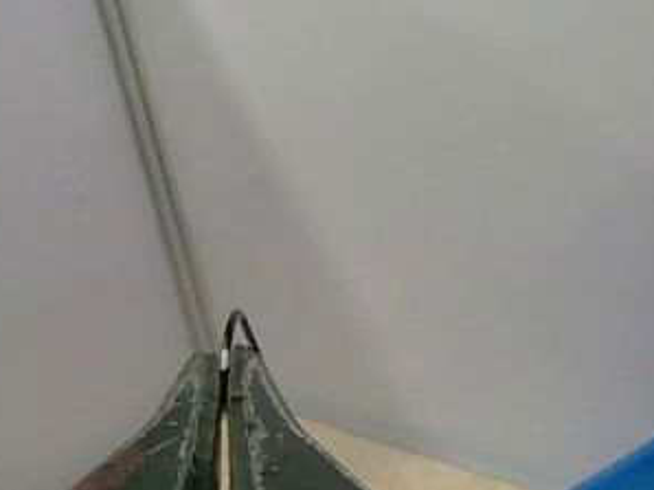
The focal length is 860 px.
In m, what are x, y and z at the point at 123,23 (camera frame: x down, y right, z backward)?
(-0.284, -0.260, -1.083)

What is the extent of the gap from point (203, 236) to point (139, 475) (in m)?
1.101

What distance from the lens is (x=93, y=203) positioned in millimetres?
1088

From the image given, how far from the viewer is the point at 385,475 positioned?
105.0 centimetres

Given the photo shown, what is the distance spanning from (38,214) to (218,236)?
0.246 m

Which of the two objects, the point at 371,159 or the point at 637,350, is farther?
the point at 371,159

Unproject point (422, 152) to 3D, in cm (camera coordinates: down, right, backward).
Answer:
(-9.5, 9.7, -90.3)

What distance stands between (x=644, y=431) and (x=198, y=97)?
2.067 ft

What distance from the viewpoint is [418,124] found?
890 mm

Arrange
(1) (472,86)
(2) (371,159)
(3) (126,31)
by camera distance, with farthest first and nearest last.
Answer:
(3) (126,31)
(2) (371,159)
(1) (472,86)

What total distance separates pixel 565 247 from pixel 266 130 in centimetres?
37.2

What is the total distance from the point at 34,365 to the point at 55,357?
0.033 metres

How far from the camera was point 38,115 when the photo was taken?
100.8 centimetres

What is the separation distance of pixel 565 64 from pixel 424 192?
209 millimetres

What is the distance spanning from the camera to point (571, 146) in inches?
31.51

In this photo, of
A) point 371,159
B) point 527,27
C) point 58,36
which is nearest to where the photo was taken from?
point 527,27

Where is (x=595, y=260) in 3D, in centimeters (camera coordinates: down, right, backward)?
(1.5, 25.2, -83.5)

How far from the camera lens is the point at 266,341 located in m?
1.190

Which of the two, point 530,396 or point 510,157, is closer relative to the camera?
point 510,157

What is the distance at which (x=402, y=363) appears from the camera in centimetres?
104.8

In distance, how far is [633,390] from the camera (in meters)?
0.870

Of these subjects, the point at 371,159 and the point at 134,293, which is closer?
the point at 371,159

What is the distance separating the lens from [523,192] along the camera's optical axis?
0.851 metres
